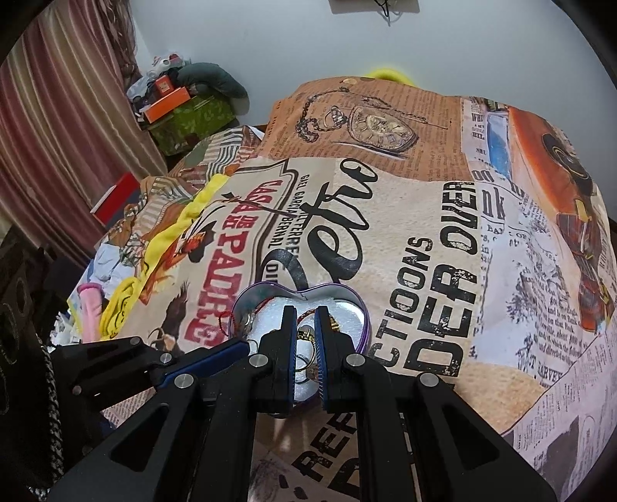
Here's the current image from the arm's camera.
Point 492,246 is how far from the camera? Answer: It's roughly 170 mm from the lens.
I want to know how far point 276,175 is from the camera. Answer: 349 mm, roughly.
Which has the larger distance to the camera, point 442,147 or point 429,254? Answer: It's point 442,147.
